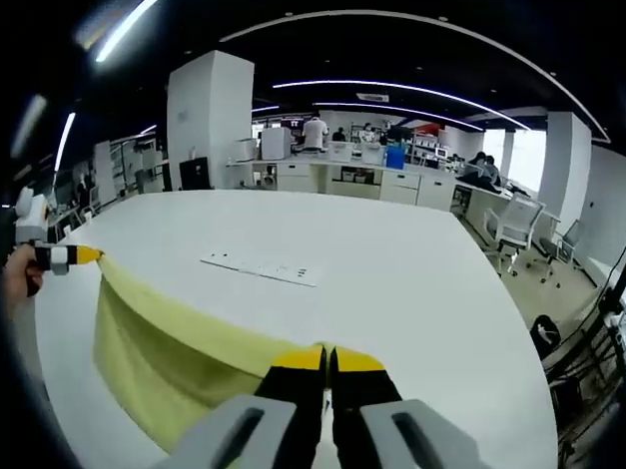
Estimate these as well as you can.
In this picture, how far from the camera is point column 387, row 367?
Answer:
around 0.22 meters
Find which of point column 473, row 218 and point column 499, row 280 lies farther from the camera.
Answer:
point column 473, row 218
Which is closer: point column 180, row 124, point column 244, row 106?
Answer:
point column 180, row 124
